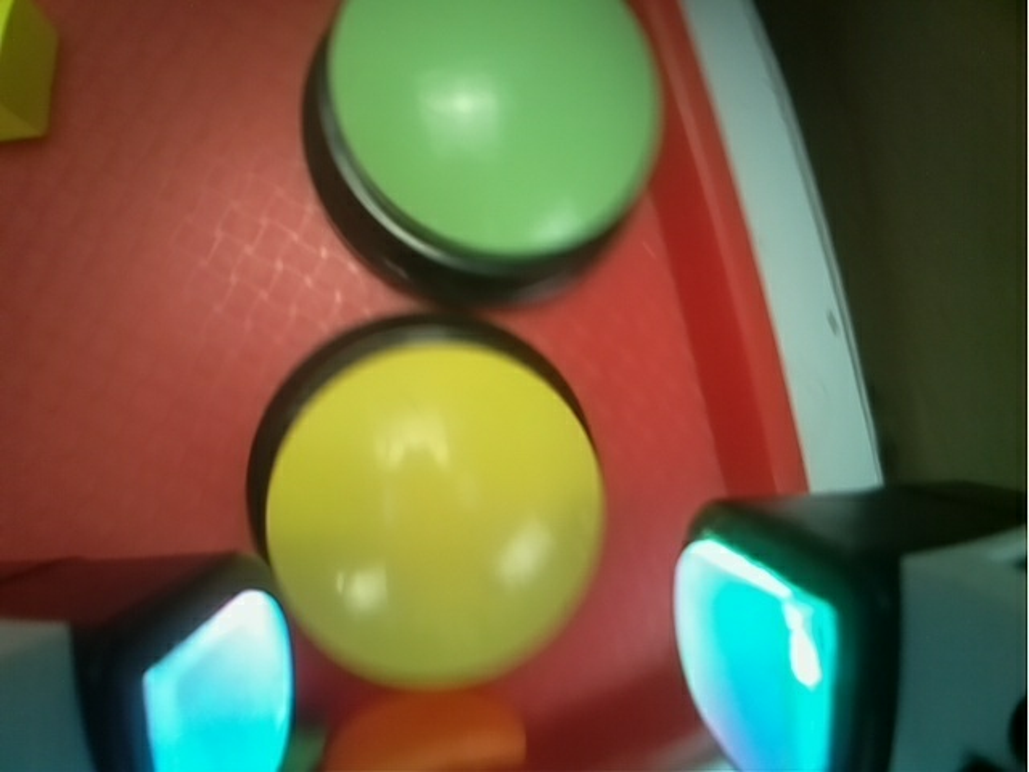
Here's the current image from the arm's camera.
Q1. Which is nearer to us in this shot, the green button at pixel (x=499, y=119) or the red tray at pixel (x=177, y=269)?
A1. green button

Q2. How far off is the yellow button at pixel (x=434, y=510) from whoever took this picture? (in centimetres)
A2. 10.6

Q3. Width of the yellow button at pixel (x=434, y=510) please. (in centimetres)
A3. 7.0

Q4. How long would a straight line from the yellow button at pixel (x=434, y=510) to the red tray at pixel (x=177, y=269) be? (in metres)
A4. 0.091

